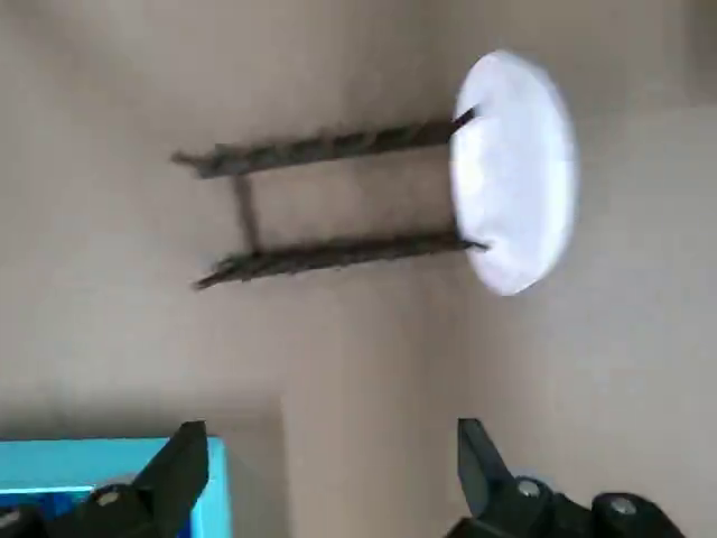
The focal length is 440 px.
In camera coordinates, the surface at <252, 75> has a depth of 43.2 centimeters.
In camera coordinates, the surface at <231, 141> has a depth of 44.1 centimeters.
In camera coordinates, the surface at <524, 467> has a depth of 49.1 centimeters.
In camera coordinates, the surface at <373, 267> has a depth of 45.9 centimeters.
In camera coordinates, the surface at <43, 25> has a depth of 42.7 centimeters.
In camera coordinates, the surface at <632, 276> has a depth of 45.9 centimeters.
